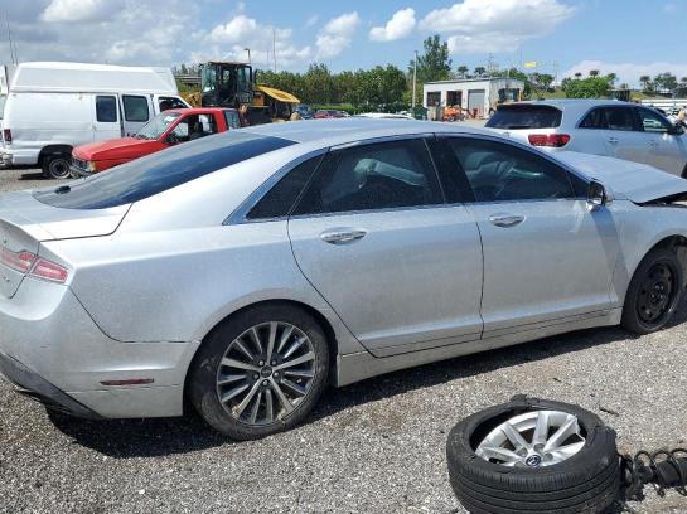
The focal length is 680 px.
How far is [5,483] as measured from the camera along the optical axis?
303cm

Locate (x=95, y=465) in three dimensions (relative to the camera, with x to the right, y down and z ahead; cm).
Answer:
(-118, 99, 320)

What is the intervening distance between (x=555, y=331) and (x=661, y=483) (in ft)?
4.95

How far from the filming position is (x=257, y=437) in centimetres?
342

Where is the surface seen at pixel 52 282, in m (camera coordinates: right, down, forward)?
(-1.28, 0.11, 2.99)

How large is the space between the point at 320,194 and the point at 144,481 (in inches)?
64.7

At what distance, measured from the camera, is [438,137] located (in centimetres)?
401

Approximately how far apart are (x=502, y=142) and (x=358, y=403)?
1802mm

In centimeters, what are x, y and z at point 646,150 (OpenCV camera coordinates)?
(467, -164, 1068)

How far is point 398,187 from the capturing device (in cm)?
383

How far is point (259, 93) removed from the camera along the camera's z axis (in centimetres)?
2900

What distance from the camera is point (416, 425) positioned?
11.8 feet

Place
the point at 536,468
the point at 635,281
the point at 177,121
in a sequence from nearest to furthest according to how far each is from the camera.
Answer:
the point at 536,468 → the point at 635,281 → the point at 177,121

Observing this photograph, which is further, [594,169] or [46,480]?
[594,169]

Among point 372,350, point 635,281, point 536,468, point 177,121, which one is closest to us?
point 536,468

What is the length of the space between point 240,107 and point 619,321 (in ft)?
70.3

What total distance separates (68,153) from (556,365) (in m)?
14.0

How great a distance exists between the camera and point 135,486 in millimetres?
3030

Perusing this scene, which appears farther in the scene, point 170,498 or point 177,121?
point 177,121

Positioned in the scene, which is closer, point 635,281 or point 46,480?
point 46,480

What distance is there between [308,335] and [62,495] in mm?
1334

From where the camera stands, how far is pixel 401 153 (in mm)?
3893

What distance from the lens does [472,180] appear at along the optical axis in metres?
4.07
